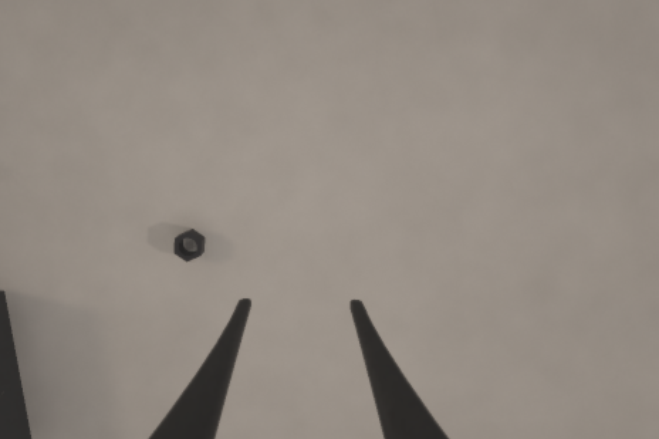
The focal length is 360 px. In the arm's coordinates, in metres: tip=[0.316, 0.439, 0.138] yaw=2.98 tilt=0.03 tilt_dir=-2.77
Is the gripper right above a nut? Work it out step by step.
Nut: pixel (186, 253)
Spot straight below the gripper: (297, 243)
Gap right in the image: about -0.053 m
Gap up in the image: about -0.005 m
Image right, in the arm's axes = (cos(yaw), sin(yaw)) = (cos(2.98), sin(2.98)) = (-0.987, 0.161)
Image up, in the arm's axes = (-sin(yaw), cos(yaw)) = (-0.161, -0.987)
Move = gap right * image right + gap up * image up = -0.053 * (-0.987, 0.161) + (-0.005) * (-0.161, -0.987) = (0.053, -0.004) m
Goal = tip + move = (0.316, 0.439) + (0.053, -0.004) = (0.369, 0.435) m
Length of the move = sqrt(0.053^2 + (-0.004)^2) = 0.053 m
Lined up (within 0.02 m)? 0.053 >= 0.02, so no
